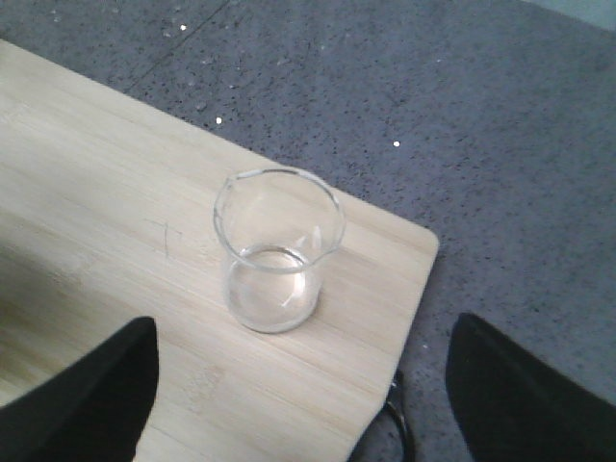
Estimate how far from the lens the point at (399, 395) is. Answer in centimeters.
Somewhere near 20.9 centimeters.
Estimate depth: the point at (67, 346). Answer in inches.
Somewhere near 7.6 inches.
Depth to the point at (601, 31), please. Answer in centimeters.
It's roughly 45.5 centimeters from the lens.
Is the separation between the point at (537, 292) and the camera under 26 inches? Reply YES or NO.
YES
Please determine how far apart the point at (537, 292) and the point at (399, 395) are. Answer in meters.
Just about 0.110 meters.
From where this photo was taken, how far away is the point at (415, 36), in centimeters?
It's roughly 40.3 centimeters from the lens.
